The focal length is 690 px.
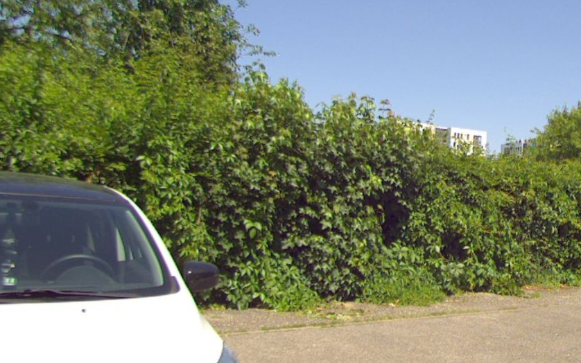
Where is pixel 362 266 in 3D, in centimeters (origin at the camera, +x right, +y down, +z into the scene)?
(94, 105, 890)

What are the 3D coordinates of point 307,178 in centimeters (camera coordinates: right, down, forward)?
(24, -4, 893)

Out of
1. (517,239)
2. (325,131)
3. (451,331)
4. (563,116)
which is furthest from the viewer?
(563,116)

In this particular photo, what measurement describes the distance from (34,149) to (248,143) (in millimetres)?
2824

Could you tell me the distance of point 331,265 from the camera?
872 cm

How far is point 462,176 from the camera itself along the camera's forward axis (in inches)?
409

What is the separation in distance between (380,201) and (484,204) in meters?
1.79

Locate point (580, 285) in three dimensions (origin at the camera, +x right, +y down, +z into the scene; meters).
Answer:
(5.02, 1.72, 11.22)

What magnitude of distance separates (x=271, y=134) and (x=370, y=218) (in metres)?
1.67

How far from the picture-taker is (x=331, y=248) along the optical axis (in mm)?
8761

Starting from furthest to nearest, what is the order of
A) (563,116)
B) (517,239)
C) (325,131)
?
(563,116) → (517,239) → (325,131)

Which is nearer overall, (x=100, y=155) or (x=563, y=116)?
(x=100, y=155)

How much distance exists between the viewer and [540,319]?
26.7ft

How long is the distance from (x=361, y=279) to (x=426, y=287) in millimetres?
1035

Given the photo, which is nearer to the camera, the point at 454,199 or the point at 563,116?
the point at 454,199

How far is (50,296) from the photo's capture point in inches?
122

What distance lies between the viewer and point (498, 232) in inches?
424

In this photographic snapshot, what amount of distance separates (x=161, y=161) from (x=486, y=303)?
4693mm

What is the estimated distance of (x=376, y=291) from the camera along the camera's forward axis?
29.8 ft

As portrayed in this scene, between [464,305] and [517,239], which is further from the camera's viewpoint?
[517,239]

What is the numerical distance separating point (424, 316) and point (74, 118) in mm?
4376

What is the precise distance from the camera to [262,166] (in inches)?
328

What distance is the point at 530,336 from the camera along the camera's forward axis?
276 inches
